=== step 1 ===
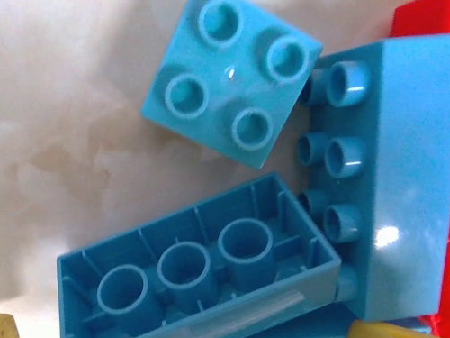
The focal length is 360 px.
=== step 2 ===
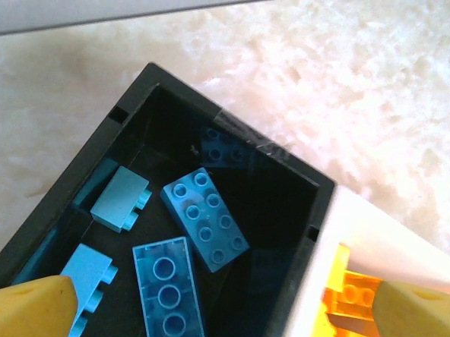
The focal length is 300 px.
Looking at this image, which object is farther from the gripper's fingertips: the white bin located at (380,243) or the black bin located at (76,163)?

white bin

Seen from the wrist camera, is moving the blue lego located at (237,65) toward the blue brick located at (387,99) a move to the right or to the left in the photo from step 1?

right

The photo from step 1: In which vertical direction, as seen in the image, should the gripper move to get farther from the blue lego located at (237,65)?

down

